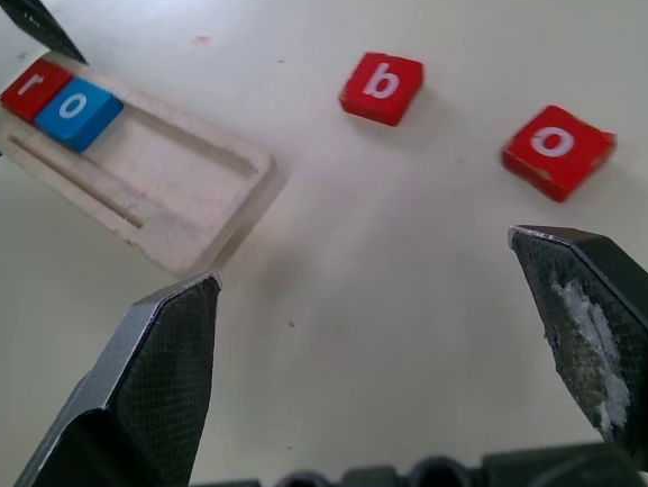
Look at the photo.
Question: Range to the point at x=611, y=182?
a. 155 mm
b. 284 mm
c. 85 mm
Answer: a

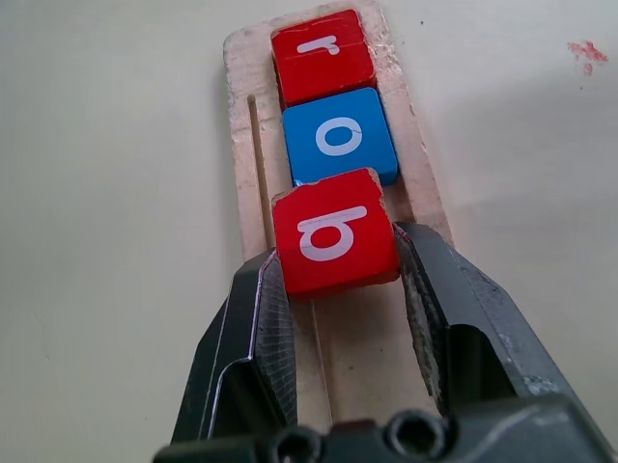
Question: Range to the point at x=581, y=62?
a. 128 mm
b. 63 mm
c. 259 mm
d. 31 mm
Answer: a

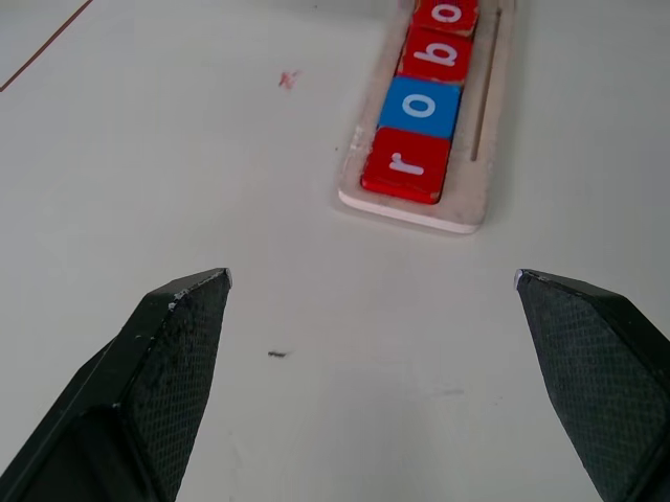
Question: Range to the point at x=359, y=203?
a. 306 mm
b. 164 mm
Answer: b

